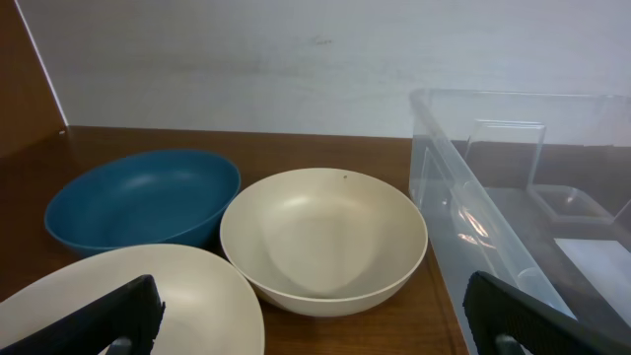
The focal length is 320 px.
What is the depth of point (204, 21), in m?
0.540
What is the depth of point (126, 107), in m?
0.627
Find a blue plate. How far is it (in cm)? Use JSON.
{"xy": [154, 197], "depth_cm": 42.6}
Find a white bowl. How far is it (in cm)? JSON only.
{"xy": [325, 231], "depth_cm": 37.2}
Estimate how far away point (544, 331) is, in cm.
6.5
